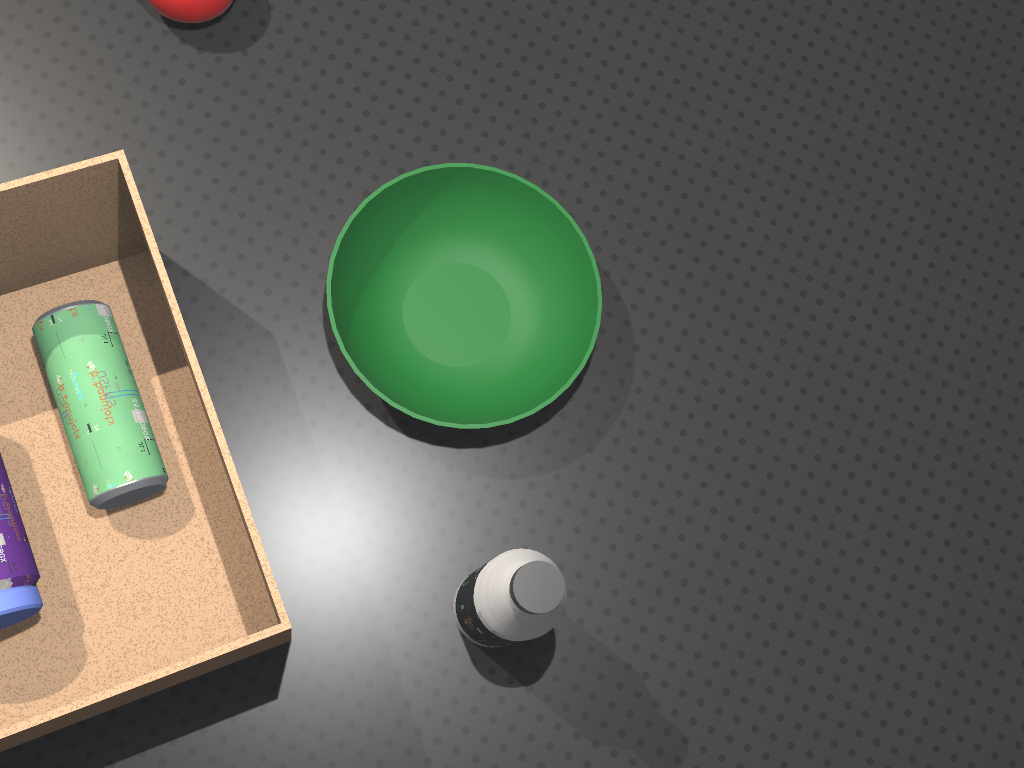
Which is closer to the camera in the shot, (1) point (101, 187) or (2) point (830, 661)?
(1) point (101, 187)

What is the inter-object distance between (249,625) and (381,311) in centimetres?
24.1

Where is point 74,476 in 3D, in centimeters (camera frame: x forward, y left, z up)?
(87.8, 29.9, -6.3)

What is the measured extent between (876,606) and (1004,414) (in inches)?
7.50

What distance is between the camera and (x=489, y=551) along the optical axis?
91.7 centimetres

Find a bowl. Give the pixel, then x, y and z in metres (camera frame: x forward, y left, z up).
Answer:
(464, 295), at (0.954, 0.035, 0.066)

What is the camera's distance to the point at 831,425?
98.3 cm

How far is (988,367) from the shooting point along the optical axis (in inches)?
40.01

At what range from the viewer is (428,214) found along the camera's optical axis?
3.098 feet

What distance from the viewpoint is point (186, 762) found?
0.851m

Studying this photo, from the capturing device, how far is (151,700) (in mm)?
856

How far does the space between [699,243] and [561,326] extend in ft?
0.466

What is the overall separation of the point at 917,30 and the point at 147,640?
2.558 ft

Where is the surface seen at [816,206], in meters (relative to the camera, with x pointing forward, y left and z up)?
(1.024, -0.243, 0.141)

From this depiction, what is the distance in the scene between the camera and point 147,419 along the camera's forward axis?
34.00 inches

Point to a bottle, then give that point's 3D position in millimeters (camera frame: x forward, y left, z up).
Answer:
[510, 599], at (754, 1, -126)

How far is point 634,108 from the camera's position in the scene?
1.018m

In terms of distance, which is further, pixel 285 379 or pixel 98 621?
pixel 285 379

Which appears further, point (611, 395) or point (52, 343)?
point (611, 395)
